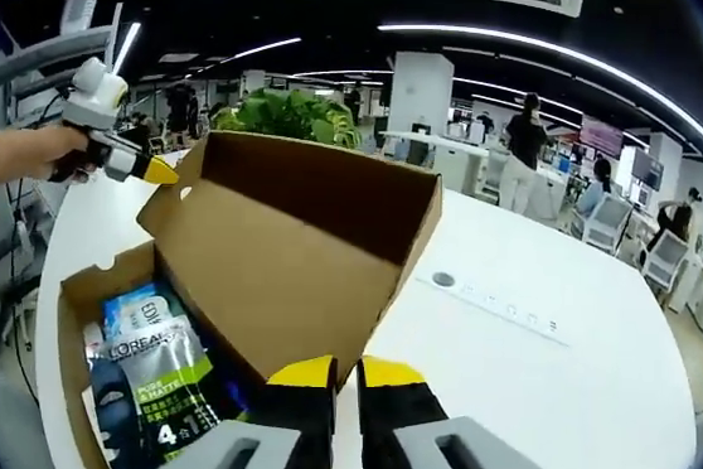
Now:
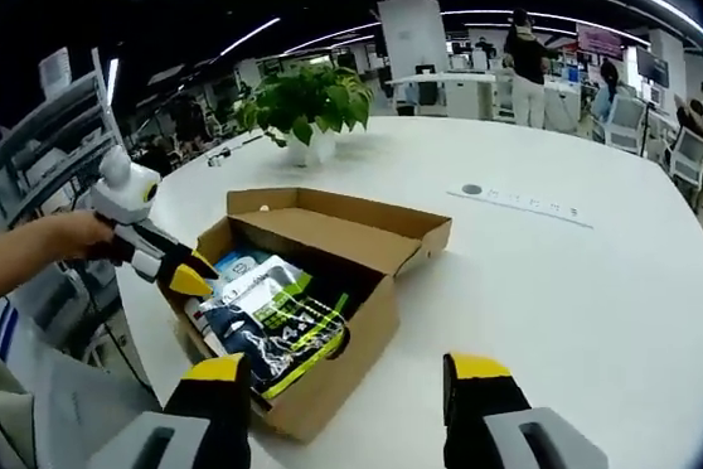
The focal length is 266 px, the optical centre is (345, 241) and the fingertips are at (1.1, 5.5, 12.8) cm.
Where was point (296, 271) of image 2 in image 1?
[199, 350]
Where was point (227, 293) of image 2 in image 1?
[118, 344]
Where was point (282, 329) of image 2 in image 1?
[161, 428]
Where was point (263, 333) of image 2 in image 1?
[139, 423]
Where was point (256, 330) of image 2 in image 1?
[132, 415]
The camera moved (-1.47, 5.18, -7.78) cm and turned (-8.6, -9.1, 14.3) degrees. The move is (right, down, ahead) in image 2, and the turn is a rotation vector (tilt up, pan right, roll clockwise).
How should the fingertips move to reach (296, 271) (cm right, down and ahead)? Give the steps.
Match in image 1: (199, 350)
Lens distortion: too large to triangulate
Depth by eye ≈ 29.2 cm
Right of the camera = (x − centre x) × depth ÷ focal length = (296 − 345) × 29.2 ÷ 266 = -5.4 cm
Down from the camera = (y − centre y) × depth ÷ focal length = (271 − 241) × 29.2 ÷ 266 = 3.3 cm
Offset = (right, down, depth) − fingertips = (-5.4, 3.3, 29.2) − (1.1, 5.5, 12.8) = (-6.5, -2.2, 16.4) cm
If I closed now, would that point be between the fingertips? no
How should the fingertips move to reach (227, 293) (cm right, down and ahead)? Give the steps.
Match in image 1: (118, 344)
Lens distortion: too large to triangulate
Depth by eye ≈ 28.4 cm
Right of the camera ≈ -13.7 cm
Down from the camera ≈ 6.0 cm
Offset = (right, down, depth) − fingertips = (-13.7, 6.0, 28.4) − (1.1, 5.5, 12.8) = (-14.8, 0.5, 15.6) cm
If I closed now, would that point be between the fingertips? no
